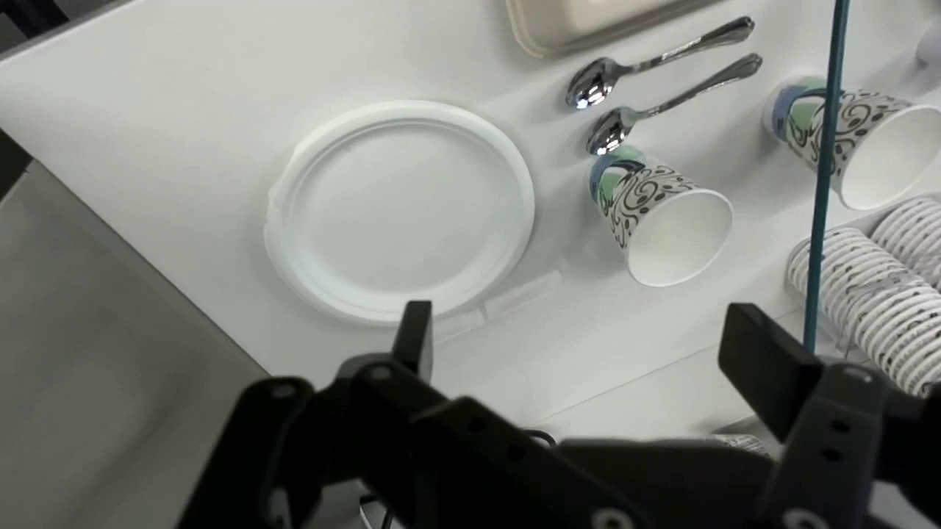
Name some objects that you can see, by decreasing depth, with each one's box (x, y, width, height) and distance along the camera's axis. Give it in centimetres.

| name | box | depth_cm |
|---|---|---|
| stacked white paper cups | [787, 228, 154, 166] | 53.4 |
| white paper plate | [265, 101, 269, 224] | 45.7 |
| silver metal spoon | [586, 53, 177, 103] | 45.1 |
| silver metal spoon | [565, 16, 190, 93] | 41.8 |
| patterned paper cup | [763, 76, 178, 134] | 40.5 |
| patterned paper cup | [589, 145, 144, 142] | 40.4 |

